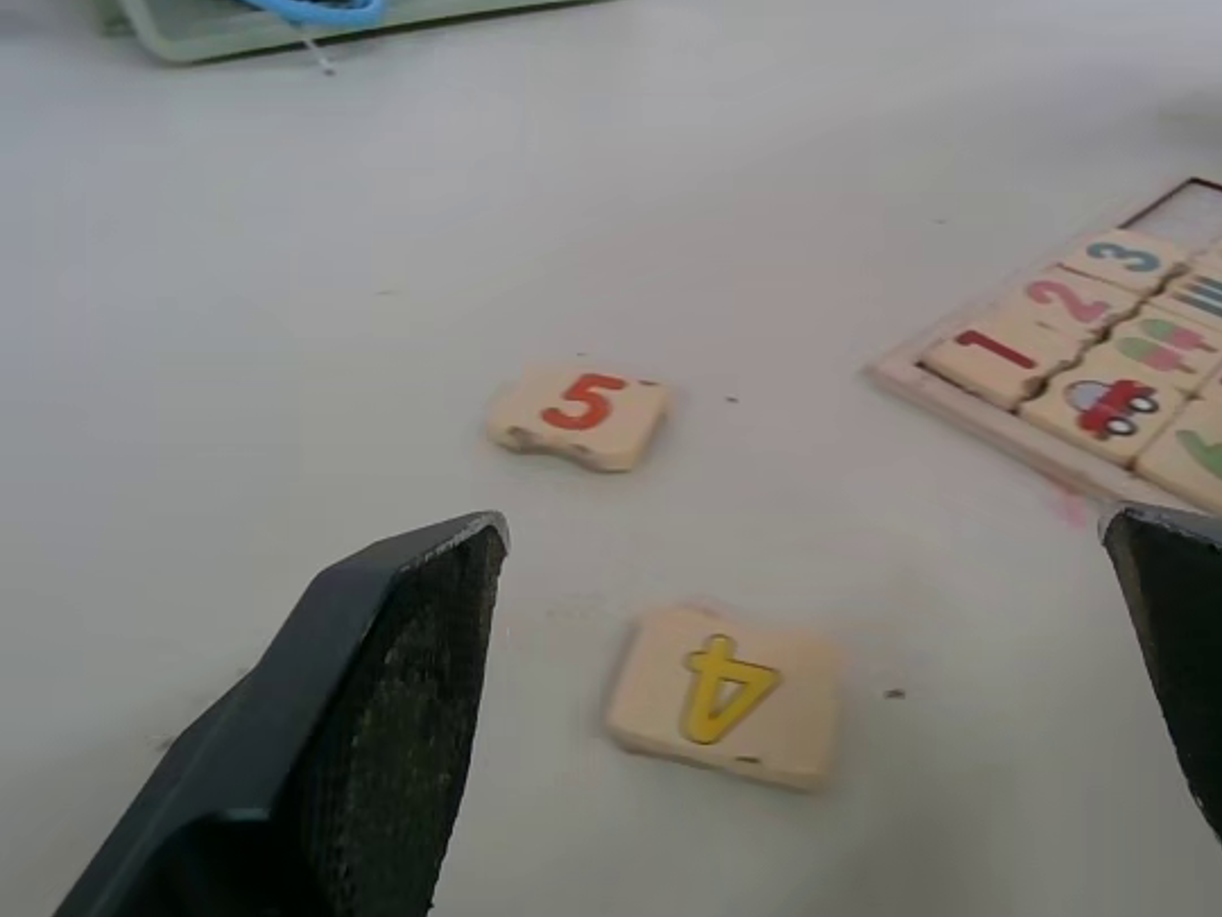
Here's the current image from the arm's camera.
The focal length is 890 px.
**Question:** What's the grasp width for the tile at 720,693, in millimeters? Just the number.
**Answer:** 35

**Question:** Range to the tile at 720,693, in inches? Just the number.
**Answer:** 5.5

